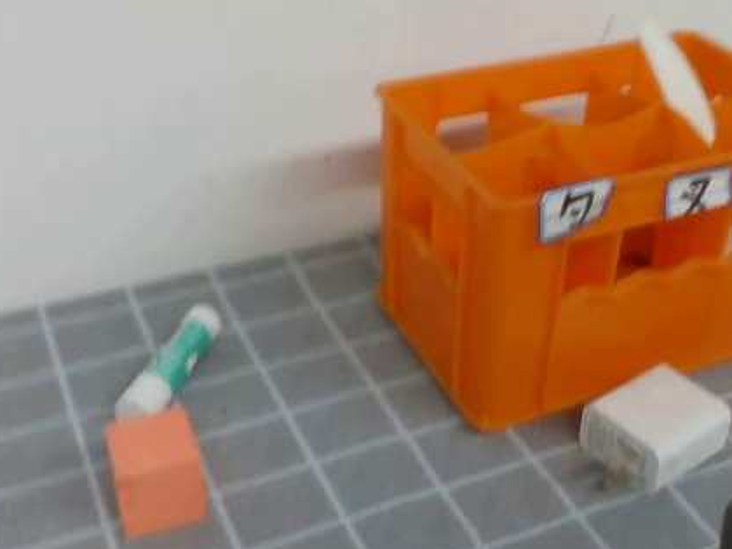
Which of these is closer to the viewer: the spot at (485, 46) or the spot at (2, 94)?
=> The spot at (2, 94).
